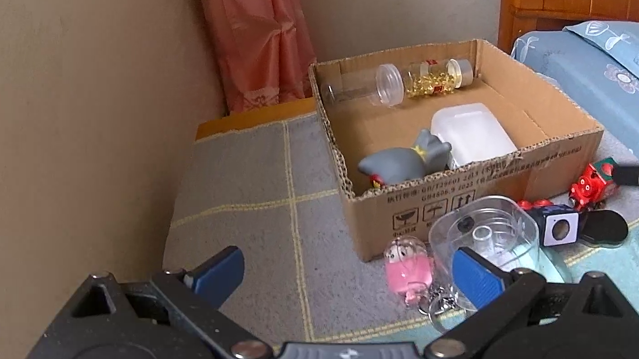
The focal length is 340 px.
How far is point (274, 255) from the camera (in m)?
0.28
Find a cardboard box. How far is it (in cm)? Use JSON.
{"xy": [557, 139], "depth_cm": 23.6}
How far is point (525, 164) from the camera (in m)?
0.24
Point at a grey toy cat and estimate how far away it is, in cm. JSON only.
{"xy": [388, 165], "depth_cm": 27.4}
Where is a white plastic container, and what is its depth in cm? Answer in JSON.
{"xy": [474, 133], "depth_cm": 29.3}
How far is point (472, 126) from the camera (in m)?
0.30
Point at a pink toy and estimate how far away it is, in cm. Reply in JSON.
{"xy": [409, 270], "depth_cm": 23.7}
